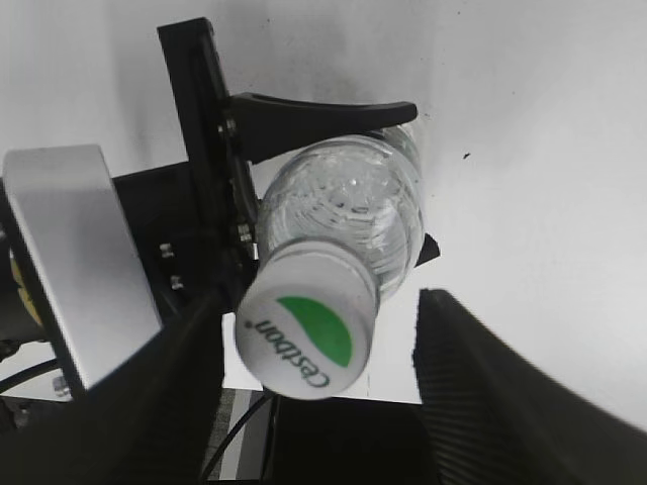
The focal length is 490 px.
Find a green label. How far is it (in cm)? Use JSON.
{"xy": [325, 327], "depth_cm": 10.9}
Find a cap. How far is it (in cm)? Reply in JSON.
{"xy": [306, 313], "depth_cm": 10.9}
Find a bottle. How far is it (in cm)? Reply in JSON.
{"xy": [334, 182], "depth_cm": 16.7}
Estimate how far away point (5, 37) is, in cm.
29.2
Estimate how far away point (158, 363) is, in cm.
8.5
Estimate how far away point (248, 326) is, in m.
0.112
